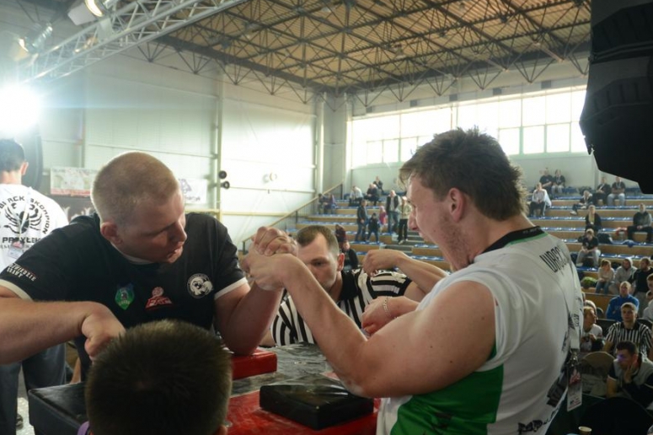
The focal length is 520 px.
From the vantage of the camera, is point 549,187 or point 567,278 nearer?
point 567,278

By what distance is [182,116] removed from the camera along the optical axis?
1941 centimetres

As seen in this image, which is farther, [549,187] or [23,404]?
[549,187]

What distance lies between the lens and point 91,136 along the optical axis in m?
16.6

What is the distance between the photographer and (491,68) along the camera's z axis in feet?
66.9

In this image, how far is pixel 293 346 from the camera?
208 cm

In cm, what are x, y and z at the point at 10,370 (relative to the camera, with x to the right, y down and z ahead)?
(-189, 91, 300)

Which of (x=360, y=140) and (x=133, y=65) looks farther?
(x=360, y=140)

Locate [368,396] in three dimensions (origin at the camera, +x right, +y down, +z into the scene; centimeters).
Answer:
(10, 44, 127)

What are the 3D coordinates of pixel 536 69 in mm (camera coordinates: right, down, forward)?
(7777, -5483, 19634)

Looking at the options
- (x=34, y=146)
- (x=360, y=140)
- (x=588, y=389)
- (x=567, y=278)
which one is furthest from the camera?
(x=360, y=140)

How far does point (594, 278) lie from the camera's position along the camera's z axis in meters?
12.3

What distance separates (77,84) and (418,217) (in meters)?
17.4

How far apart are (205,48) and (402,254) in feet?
59.8

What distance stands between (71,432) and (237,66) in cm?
2084

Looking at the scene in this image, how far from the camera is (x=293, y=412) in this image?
1.23m

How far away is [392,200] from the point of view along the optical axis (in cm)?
1914

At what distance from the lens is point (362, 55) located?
19.6m

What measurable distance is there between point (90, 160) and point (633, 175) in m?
17.3

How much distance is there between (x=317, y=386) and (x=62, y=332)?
2.38ft

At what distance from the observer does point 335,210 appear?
891 inches

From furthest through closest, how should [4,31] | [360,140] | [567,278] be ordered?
[360,140] → [4,31] → [567,278]

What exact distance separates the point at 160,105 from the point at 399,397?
1903 cm
